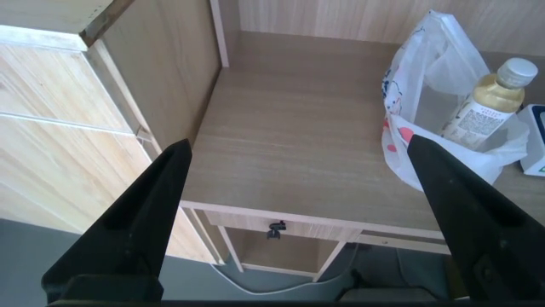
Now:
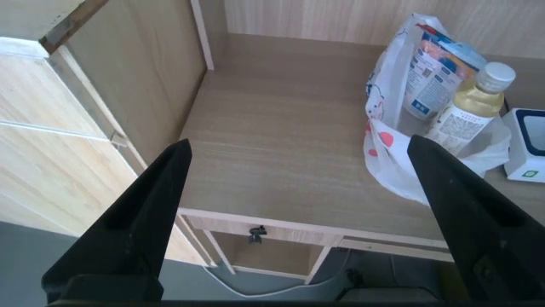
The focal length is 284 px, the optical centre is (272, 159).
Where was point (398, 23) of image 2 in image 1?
[412, 21]
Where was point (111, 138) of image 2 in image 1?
[137, 133]
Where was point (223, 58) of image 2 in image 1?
[237, 55]
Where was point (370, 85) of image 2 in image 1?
[386, 82]
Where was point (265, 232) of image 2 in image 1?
[284, 227]
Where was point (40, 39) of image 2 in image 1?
[80, 33]
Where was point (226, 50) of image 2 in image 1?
[239, 48]
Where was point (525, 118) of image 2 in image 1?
[541, 114]
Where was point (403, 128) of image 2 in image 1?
[418, 124]
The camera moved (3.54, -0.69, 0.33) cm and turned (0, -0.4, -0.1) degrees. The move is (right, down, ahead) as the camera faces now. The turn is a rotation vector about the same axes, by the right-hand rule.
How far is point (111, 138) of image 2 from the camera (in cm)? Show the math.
Same point in image 1: (137, 133)
Lens distortion: small
Without the rotation = (137, 133) rotated by (0, 0.4, 0.1) degrees = (139, 133)
Parallax in x = 139 - 111 = 28 px
Pixels from centre = 139 - 272 = -133 px
Depth = (focal length * move right - pixels from centre * move ahead) / parallax = (284 * 3.54 - (-133) * 0.33) / 28 = (1005.36 - (-43.89)) / 28 = 1049.25 / 28 = 37.5 cm
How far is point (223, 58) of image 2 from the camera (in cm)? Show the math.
Same point in image 1: (237, 55)
Lens distortion: small
Without the rotation = (237, 55) rotated by (0, 0.4, 0.1) degrees = (239, 55)
Parallax in x = 239 - 223 = 16 px
Pixels from centre = 239 - 272 = -33 px
Depth = (focal length * move right - pixels from centre * move ahead) / parallax = (284 * 3.54 - (-33) * 0.33) / 16 = (1005.36 - (-10.89)) / 16 = 1016.25 / 16 = 63.5 cm
